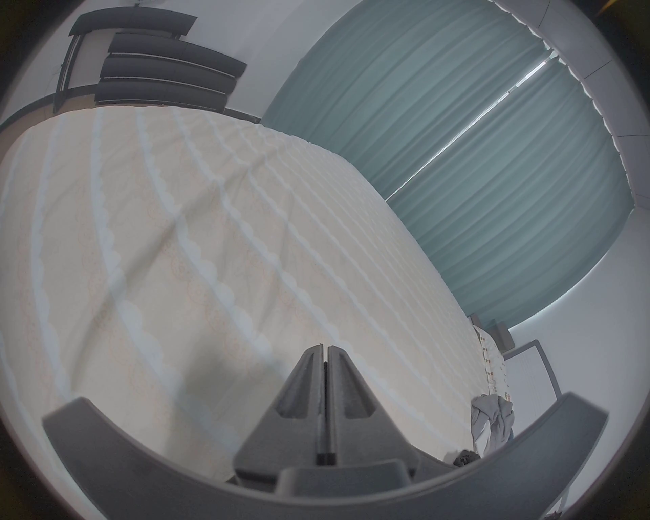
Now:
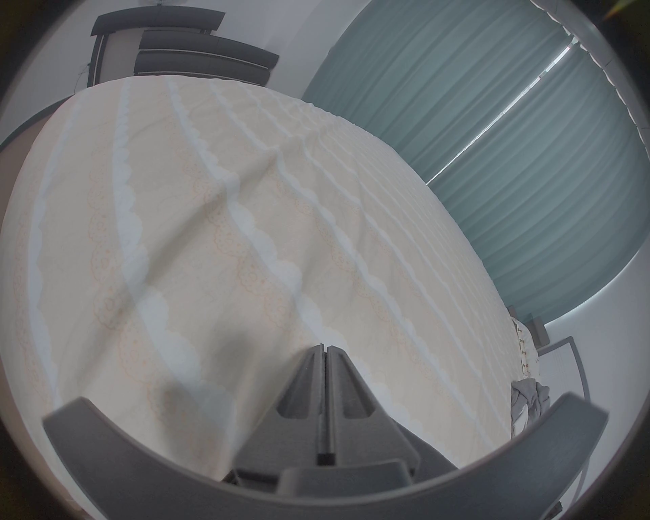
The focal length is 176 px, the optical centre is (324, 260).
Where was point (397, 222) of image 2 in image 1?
[330, 268]
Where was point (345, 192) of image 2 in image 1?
[263, 247]
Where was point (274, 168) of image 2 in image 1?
[174, 236]
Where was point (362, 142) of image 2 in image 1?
[313, 164]
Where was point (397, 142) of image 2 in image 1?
[359, 156]
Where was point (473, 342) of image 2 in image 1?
[417, 383]
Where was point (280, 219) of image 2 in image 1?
[169, 310]
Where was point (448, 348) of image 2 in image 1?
hidden
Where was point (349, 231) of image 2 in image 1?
[254, 304]
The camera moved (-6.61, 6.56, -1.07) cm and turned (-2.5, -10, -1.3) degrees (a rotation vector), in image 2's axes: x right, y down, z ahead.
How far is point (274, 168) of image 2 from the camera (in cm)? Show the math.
In image 1: (174, 236)
Lens distortion: too large to triangulate
Depth ~ 17.2 cm
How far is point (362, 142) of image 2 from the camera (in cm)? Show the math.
In image 1: (313, 164)
Lens distortion: too large to triangulate
Depth ~ 51.8 cm
